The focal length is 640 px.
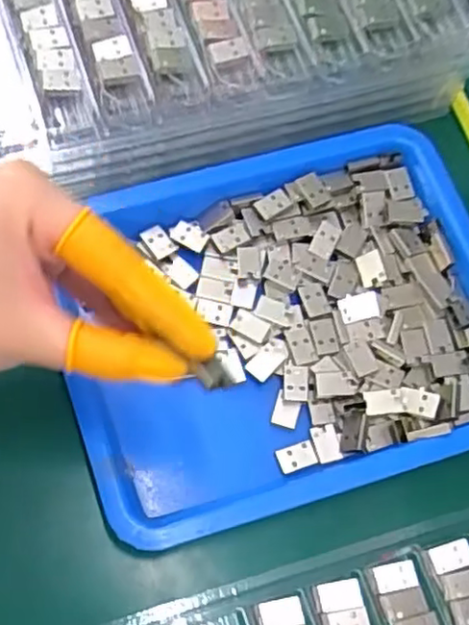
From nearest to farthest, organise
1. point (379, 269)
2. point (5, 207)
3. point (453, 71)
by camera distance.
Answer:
1. point (5, 207)
2. point (379, 269)
3. point (453, 71)

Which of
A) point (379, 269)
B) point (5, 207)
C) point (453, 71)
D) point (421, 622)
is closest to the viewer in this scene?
point (5, 207)

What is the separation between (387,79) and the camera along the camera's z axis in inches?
14.64

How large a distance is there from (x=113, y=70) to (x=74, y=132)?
0.115ft

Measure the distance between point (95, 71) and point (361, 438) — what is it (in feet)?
0.716

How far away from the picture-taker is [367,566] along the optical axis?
285mm

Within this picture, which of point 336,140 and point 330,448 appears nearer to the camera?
point 330,448

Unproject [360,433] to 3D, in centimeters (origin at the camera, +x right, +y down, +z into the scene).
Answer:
(5.8, 5.8, 30.3)

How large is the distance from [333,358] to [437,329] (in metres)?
0.054

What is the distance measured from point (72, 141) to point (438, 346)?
0.204m

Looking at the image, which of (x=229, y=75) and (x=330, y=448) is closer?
(x=330, y=448)

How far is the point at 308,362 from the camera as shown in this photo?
320 millimetres

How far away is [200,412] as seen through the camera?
0.307m

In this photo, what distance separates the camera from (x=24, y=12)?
0.346 meters

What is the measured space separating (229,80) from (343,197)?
8.3cm

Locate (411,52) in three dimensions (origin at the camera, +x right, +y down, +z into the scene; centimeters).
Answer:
(8.7, -12.5, 37.1)

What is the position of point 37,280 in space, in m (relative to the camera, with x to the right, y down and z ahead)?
(-0.067, -0.010, 0.217)

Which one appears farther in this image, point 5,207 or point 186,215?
point 186,215

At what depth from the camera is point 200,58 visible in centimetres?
35.6

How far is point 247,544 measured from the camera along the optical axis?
29.5 centimetres

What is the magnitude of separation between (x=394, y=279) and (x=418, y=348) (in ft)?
0.130

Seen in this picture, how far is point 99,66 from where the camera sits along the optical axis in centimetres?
33.6

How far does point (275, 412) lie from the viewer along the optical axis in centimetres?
31.0
